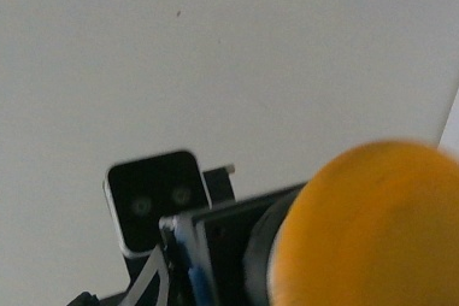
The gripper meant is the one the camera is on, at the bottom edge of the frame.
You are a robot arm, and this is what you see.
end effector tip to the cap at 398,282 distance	1.6 in
